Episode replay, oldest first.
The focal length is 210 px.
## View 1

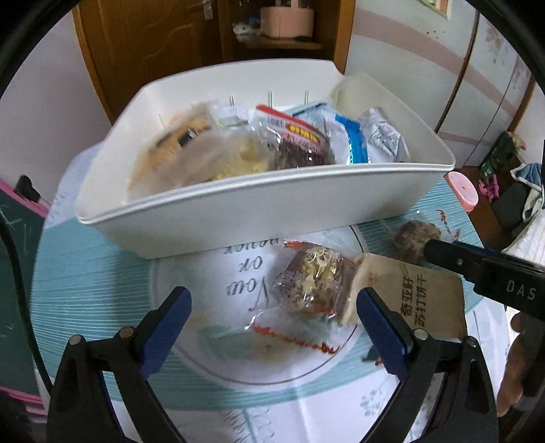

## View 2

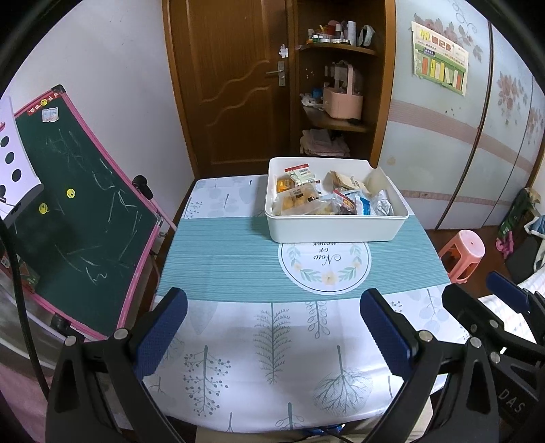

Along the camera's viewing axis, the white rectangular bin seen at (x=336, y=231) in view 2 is 41.4cm out.
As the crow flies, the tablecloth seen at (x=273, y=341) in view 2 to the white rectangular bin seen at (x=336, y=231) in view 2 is 24.5cm.
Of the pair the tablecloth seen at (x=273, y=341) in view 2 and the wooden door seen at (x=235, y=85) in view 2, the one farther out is the wooden door.
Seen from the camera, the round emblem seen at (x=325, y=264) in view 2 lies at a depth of 41.3cm.
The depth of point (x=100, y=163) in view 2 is 48.0cm.
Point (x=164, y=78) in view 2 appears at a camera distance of 101.5cm.
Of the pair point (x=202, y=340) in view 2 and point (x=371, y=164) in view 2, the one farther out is point (x=371, y=164) in view 2.
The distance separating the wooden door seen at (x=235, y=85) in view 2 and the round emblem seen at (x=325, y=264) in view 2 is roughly 140.0cm.
